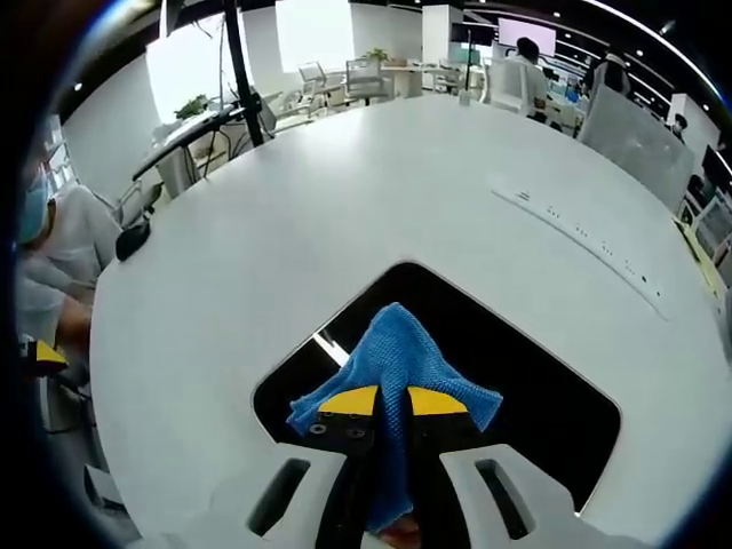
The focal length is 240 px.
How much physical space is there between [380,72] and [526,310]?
4.018m

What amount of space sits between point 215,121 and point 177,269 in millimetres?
390

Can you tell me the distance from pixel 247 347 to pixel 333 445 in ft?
0.423

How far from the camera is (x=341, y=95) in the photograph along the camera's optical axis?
121.62 inches

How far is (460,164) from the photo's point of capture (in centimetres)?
31.4

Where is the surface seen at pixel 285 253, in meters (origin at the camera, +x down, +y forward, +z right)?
(-0.025, 0.218, -0.090)

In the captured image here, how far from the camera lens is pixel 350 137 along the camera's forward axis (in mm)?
399

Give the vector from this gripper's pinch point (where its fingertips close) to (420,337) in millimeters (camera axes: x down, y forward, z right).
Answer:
(-23, 1, 11)

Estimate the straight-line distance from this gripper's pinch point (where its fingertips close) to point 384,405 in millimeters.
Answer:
25

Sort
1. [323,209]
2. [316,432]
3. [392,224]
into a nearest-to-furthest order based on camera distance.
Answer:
[316,432]
[392,224]
[323,209]

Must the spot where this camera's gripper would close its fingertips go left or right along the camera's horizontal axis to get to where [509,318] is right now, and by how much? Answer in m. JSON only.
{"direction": "right", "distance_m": 0.088}

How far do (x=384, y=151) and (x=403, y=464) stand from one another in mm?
387

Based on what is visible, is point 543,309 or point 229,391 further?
point 543,309

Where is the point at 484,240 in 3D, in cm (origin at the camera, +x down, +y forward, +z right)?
(-3.8, 21.6, 10.1)

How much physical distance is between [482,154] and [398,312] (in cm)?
34.3

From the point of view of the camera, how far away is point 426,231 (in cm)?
22.6

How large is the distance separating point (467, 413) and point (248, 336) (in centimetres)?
16.2

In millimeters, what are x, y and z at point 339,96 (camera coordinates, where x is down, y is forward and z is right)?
(-3022, 3105, -658)

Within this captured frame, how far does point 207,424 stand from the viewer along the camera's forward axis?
0.398ft

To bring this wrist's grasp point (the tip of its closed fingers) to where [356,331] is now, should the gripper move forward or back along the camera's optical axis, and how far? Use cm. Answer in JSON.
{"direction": "forward", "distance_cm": 3.4}

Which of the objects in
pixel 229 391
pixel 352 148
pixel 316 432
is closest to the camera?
pixel 316 432

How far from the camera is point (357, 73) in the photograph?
2.578 m

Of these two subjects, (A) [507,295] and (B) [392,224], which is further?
(B) [392,224]

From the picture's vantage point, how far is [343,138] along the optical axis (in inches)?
15.67

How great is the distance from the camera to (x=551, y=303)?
169 mm

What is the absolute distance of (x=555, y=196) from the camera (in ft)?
0.884
